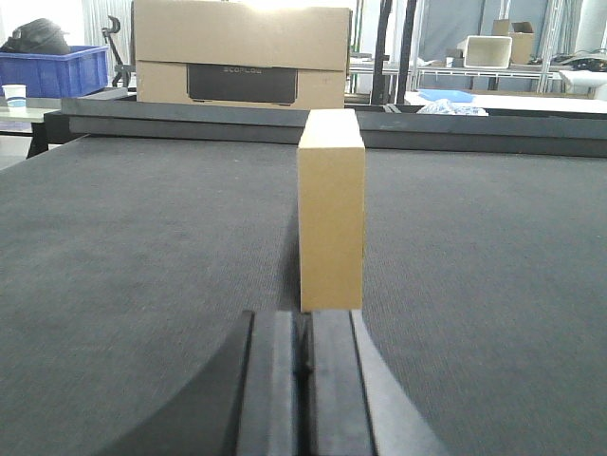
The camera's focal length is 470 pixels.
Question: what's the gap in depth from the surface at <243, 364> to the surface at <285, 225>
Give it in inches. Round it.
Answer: ~21 in

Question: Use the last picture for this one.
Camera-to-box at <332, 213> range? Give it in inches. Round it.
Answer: ~15 in

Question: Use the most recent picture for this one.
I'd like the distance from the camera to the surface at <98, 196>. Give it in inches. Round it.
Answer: ~28 in

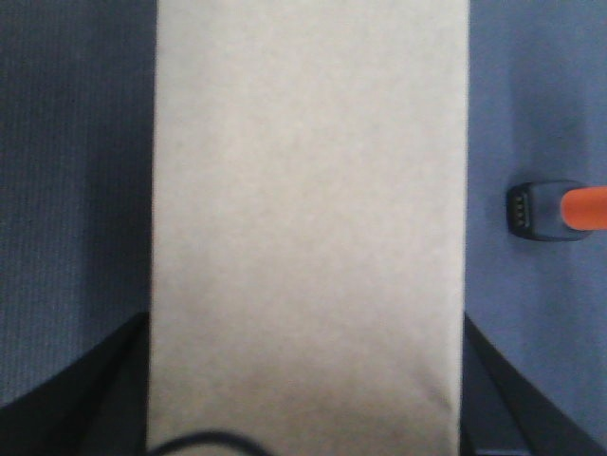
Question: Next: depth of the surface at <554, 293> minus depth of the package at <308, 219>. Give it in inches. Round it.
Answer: ~8 in

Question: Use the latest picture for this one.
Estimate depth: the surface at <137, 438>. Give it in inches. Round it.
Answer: ~3 in

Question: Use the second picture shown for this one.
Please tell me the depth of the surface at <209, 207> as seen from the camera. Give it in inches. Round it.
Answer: ~3 in

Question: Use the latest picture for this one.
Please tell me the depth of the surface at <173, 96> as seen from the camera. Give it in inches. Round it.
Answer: ~3 in

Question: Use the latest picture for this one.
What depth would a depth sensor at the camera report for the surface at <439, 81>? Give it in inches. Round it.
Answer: ~3 in

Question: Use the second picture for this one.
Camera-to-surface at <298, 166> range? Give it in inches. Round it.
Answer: ~3 in

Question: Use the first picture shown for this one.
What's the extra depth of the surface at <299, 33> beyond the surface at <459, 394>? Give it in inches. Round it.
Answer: ~27 in

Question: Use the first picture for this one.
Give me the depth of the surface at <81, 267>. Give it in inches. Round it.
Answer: ~19 in

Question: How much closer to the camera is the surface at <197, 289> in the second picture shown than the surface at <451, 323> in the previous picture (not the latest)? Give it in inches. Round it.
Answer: 13 in

